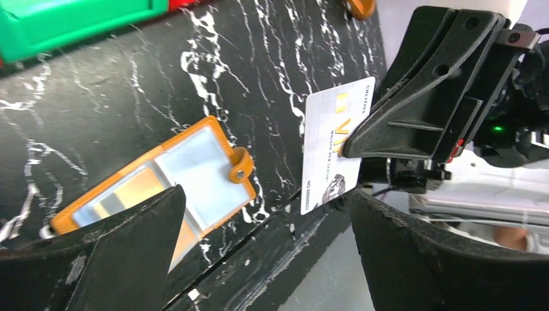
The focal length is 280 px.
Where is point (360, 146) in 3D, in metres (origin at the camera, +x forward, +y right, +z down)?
(0.178, 0.058, -0.008)

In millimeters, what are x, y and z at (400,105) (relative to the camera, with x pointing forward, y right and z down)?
(178, 84, -34)

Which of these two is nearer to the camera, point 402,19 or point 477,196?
point 402,19

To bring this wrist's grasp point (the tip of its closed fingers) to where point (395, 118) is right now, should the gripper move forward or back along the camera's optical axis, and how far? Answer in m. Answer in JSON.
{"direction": "forward", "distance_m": 0.035}

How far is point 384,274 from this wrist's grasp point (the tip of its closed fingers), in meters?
0.07

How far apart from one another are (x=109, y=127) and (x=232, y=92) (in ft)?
0.46

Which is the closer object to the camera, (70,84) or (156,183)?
(70,84)

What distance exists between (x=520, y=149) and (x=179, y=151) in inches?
12.93

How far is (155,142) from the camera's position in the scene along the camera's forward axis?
0.838 ft

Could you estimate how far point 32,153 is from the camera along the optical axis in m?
0.19

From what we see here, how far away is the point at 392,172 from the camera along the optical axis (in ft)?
1.60

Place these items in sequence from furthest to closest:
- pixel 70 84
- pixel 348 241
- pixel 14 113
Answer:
pixel 348 241
pixel 70 84
pixel 14 113

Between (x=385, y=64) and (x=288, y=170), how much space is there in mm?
436

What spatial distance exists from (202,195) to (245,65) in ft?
0.54

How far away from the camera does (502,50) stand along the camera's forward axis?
0.18 m

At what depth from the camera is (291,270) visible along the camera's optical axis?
397 mm

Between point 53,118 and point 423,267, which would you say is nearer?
point 423,267

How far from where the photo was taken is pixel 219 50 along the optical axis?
1.009ft

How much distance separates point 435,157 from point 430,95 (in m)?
0.05

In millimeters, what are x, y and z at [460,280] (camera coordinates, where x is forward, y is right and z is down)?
(62, 43, 27)

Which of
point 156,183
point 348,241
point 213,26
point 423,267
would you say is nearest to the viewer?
point 423,267

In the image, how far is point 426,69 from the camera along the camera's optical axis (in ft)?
0.59

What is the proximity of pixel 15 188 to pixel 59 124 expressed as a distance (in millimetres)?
51

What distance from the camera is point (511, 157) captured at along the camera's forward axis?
274mm

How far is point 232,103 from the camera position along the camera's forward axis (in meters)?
0.32

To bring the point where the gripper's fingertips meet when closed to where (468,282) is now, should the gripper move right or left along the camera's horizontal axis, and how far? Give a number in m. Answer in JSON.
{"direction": "right", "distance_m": 0.045}

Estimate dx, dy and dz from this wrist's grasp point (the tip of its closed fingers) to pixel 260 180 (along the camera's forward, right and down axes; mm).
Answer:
(205, -9, 10)
